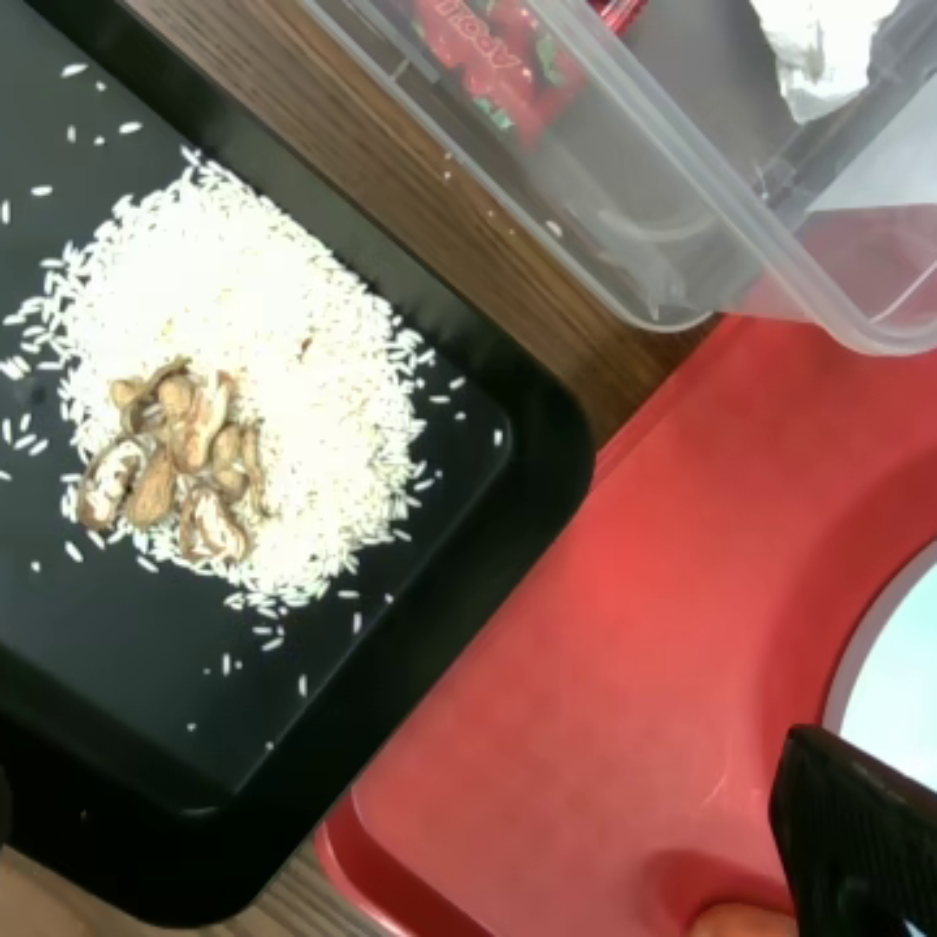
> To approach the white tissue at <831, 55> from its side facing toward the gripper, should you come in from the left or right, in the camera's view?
Left
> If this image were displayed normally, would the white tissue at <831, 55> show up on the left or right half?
Right
